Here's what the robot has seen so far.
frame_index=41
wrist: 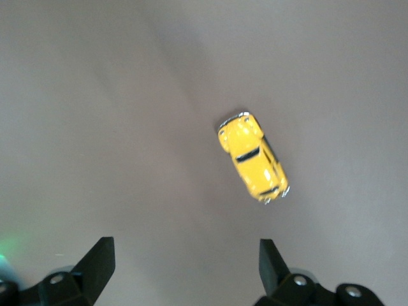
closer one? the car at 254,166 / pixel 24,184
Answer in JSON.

{"estimate": "car at 254,166"}

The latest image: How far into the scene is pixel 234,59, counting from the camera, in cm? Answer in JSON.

{"estimate_cm": 26.7}

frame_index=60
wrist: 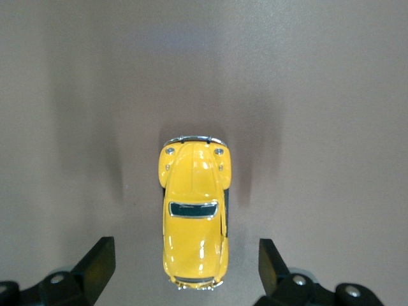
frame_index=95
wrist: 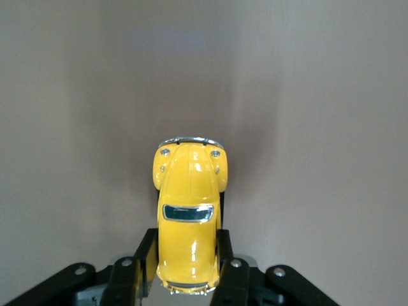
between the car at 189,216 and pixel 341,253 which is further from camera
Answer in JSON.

{"estimate": "pixel 341,253"}

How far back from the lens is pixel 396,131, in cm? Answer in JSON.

{"estimate_cm": 15.7}

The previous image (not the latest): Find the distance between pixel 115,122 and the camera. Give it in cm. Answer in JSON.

{"estimate_cm": 16.9}

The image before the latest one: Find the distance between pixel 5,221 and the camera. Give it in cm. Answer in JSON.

{"estimate_cm": 18.3}

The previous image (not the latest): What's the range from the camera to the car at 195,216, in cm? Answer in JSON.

{"estimate_cm": 14.3}

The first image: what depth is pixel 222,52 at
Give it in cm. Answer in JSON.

{"estimate_cm": 26.6}

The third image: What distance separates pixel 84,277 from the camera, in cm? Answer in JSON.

{"estimate_cm": 10.5}

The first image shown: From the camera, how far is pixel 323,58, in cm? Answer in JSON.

{"estimate_cm": 25.3}

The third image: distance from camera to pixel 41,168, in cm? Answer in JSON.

{"estimate_cm": 17.8}

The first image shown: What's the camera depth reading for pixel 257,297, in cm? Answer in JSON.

{"estimate_cm": 37.2}

